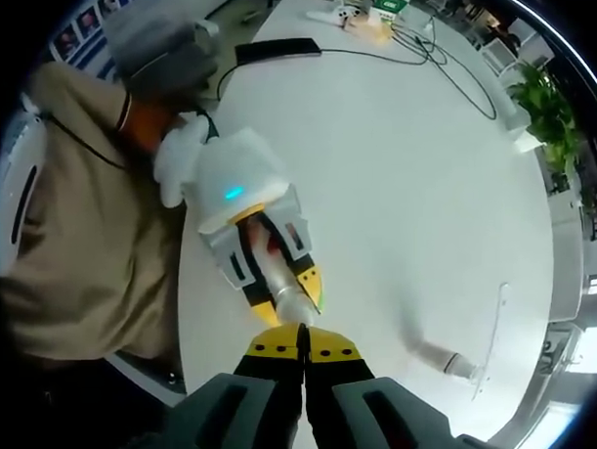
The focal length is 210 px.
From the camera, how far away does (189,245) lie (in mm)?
223

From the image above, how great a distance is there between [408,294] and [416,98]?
0.371 metres

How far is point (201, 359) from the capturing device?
198 millimetres

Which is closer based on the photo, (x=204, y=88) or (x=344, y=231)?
(x=344, y=231)

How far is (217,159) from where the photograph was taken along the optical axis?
0.112 meters

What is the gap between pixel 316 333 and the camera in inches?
3.52

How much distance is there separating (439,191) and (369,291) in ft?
0.644

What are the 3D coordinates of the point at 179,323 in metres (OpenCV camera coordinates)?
(-0.149, 0.121, 0.204)

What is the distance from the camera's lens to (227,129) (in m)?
0.254

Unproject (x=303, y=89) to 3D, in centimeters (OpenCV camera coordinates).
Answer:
(0.5, -21.5, 28.0)

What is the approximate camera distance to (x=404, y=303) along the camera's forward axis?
233mm

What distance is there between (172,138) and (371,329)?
0.905 feet

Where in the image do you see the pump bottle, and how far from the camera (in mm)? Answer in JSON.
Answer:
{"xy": [280, 284], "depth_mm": 224}

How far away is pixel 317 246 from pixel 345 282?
54 millimetres

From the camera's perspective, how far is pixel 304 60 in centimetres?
29.8

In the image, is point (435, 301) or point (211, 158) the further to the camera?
point (435, 301)

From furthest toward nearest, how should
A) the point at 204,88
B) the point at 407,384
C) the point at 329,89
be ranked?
the point at 204,88, the point at 329,89, the point at 407,384

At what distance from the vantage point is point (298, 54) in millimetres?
288

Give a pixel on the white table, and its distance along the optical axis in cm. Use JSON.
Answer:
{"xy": [398, 181], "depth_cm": 26.5}
